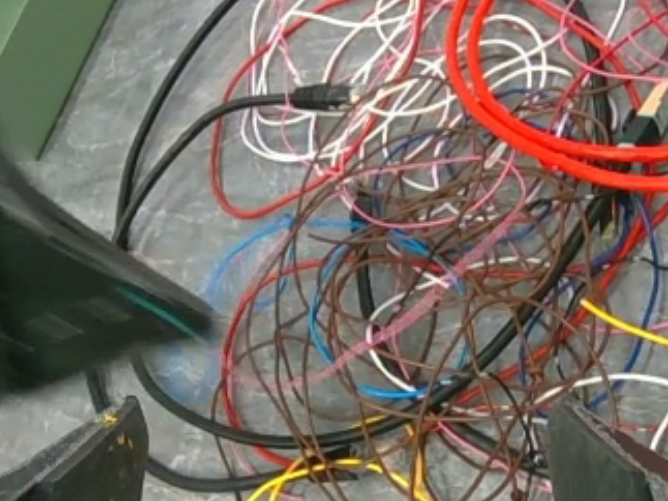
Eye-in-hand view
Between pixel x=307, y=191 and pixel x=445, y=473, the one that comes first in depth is pixel x=445, y=473.
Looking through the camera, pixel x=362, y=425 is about 13.3 in away.
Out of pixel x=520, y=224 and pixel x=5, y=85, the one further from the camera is pixel x=5, y=85.
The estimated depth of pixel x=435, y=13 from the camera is 17.3 in.
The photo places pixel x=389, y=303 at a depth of 14.2 in.
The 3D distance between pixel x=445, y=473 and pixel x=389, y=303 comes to 3.2 in.
